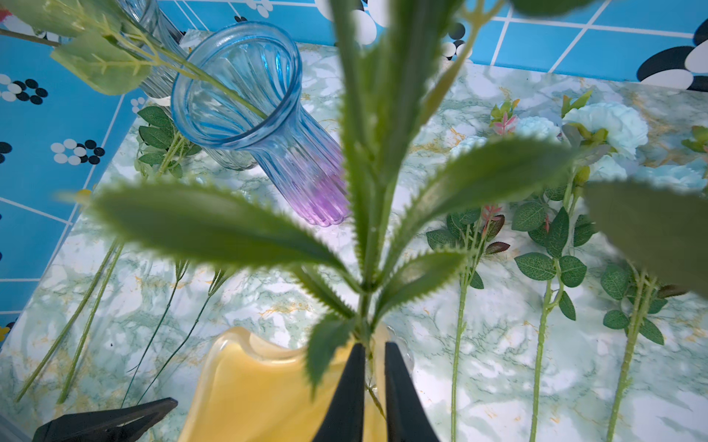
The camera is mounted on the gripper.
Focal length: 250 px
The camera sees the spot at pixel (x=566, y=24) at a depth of 12.9 inches.
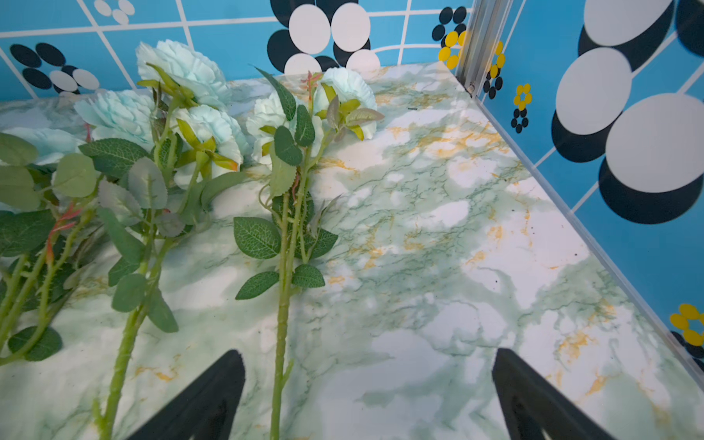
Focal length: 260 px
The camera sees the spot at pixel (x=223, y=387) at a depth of 3.9 inches.
